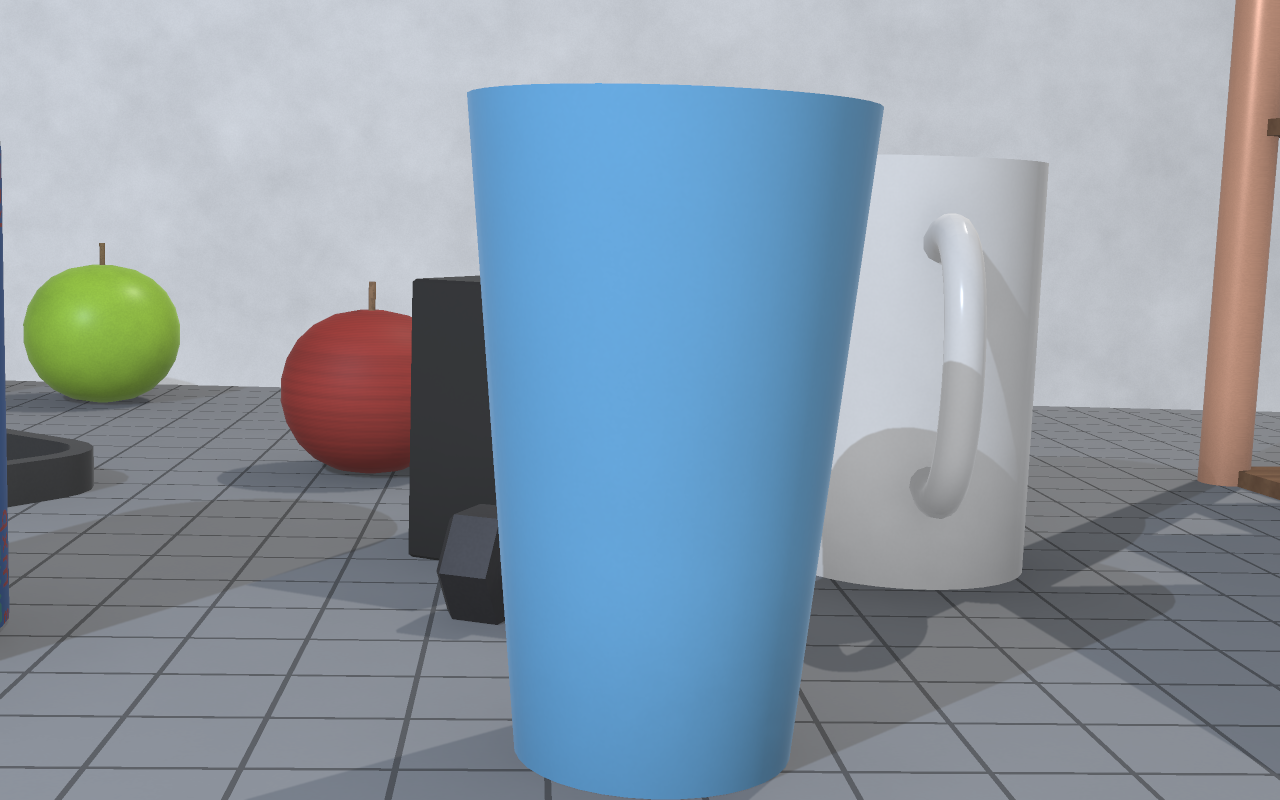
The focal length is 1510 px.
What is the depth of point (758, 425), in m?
0.239
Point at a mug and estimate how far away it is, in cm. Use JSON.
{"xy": [903, 377], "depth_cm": 39.1}
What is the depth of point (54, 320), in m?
0.671
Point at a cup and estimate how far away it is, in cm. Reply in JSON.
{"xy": [664, 412], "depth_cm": 23.5}
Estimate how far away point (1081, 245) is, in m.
1.011
